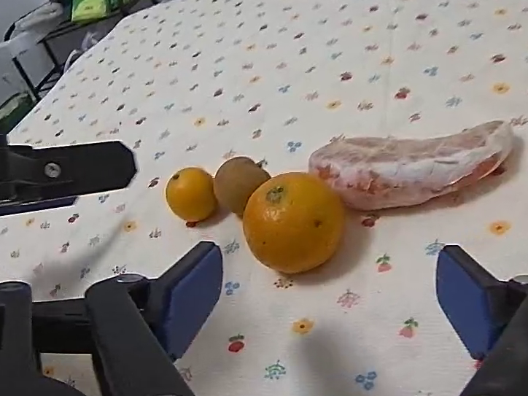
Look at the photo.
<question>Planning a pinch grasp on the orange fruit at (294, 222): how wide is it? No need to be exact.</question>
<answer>4 cm</answer>
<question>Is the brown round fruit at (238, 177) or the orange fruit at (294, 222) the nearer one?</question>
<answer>the orange fruit</answer>
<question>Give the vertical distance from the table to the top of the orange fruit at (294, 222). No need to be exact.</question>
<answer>3 cm</answer>
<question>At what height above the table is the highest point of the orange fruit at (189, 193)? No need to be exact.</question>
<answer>2 cm</answer>
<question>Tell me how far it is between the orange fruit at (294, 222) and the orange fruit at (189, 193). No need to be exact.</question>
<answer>7 cm</answer>
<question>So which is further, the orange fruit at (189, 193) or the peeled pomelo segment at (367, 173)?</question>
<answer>the orange fruit</answer>
